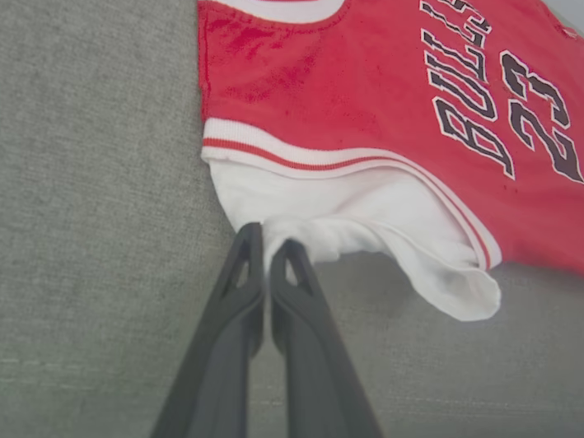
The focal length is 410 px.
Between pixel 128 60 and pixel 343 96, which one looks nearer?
pixel 128 60

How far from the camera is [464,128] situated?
25.0cm

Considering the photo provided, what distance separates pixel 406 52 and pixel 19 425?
26.5 cm

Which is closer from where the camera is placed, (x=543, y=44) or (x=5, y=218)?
(x=5, y=218)

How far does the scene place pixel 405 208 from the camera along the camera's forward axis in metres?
0.194

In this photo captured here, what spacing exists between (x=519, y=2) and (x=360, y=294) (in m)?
0.359

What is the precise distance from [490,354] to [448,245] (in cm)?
8.3

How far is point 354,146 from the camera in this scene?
0.199 m

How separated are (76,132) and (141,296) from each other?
0.217ft

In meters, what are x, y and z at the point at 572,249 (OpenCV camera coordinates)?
(0.187, 0.020, 0.268)

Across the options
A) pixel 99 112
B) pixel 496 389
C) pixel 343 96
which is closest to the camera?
pixel 99 112

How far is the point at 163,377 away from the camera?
0.479 feet

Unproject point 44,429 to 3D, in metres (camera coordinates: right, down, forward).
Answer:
(-0.080, 0.068, 0.128)

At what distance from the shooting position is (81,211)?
0.143m

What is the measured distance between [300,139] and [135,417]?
13.0 centimetres

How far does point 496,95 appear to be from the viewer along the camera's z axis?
28.4 centimetres

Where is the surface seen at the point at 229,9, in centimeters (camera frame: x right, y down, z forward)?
(-3.0, -10.2, 18.9)

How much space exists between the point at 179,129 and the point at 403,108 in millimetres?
130

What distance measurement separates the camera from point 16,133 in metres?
0.138

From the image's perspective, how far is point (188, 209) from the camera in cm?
16.1

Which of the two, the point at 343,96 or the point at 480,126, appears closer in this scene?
the point at 343,96

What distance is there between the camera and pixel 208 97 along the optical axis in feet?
0.567

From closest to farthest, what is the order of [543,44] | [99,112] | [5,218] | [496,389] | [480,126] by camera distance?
[5,218] → [99,112] → [496,389] → [480,126] → [543,44]
